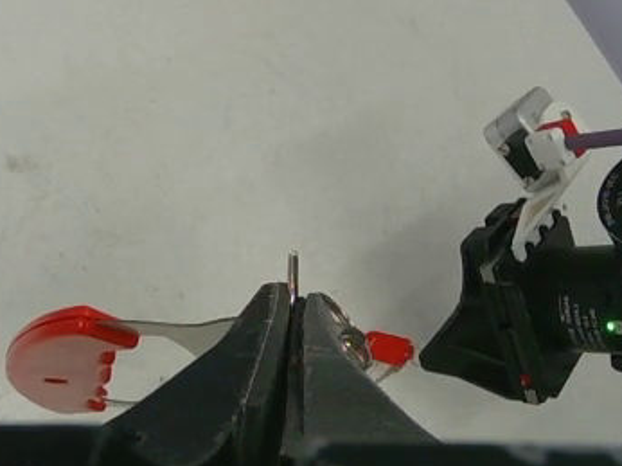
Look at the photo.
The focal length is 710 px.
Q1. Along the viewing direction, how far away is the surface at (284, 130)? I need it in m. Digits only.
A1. 0.56

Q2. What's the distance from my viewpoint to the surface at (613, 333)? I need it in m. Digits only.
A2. 0.34

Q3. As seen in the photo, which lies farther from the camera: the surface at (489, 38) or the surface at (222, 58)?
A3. surface at (489, 38)

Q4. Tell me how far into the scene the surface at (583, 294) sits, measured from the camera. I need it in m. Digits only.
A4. 0.35

